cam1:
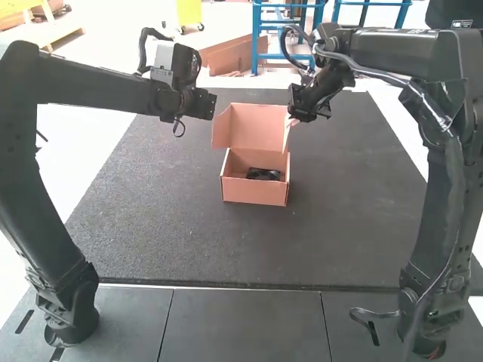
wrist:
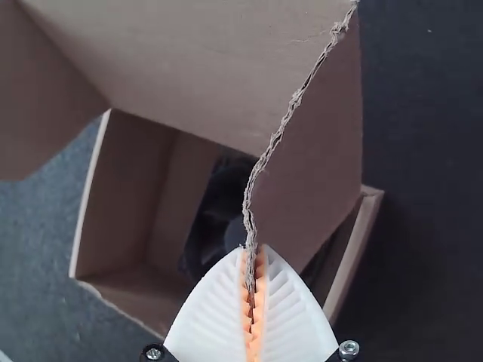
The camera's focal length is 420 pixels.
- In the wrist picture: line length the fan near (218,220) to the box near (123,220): 0.07 m.
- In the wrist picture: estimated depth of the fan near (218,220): 0.30 m.
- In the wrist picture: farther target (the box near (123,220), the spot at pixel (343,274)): The box near (123,220).
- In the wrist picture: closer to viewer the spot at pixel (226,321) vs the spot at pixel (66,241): The spot at pixel (226,321).
